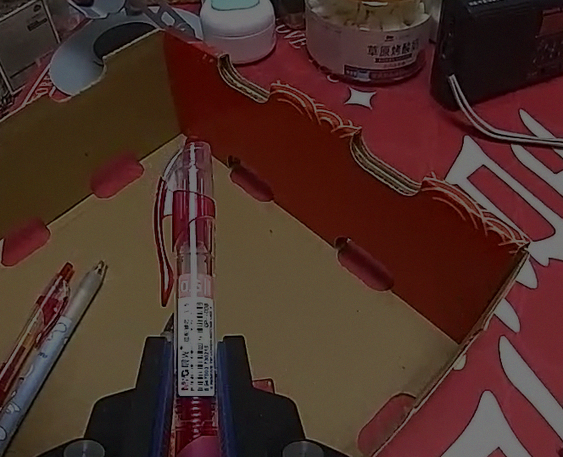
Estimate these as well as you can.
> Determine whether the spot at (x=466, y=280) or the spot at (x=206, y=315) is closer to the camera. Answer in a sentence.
The spot at (x=206, y=315) is in front.
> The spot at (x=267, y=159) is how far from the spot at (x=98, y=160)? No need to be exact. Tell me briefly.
Straight line: 4 inches.
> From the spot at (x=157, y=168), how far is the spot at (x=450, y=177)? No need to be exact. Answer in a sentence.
The distance is about 8 inches.
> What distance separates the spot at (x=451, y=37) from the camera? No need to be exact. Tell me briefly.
About 13 inches.
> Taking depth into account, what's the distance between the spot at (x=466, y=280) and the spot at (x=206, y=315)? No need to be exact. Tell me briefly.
About 6 inches, straight-line.
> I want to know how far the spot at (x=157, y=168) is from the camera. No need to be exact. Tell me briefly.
14 inches or so.
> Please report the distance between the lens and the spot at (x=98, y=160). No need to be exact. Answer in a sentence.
The spot at (x=98, y=160) sits about 13 inches away.
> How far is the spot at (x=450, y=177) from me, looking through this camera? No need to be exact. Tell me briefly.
14 inches, roughly.
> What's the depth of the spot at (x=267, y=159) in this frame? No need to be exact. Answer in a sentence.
It's 12 inches away.
